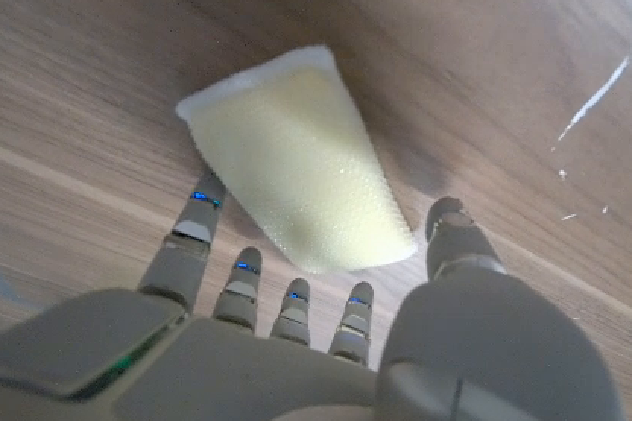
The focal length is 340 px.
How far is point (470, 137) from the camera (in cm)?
13.5
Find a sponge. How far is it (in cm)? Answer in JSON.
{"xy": [309, 160], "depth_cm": 14.1}
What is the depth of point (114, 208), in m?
0.211
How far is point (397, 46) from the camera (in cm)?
11.4
